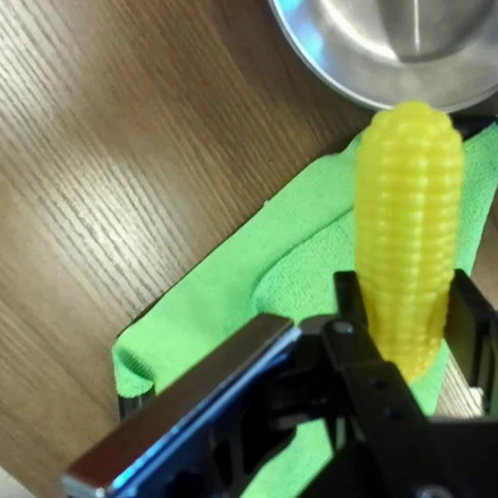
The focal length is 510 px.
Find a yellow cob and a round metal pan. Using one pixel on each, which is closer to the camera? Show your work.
Yellow cob: pixel (411, 158), depth ≈ 14.0 cm
Round metal pan: pixel (395, 50), depth ≈ 22.6 cm
Compare the depths: 14.0 < 22.6
Closer: yellow cob
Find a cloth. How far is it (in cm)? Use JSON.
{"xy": [266, 272], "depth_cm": 25.5}
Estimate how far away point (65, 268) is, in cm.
23.9
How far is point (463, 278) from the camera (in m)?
0.159
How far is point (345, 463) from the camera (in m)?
0.086
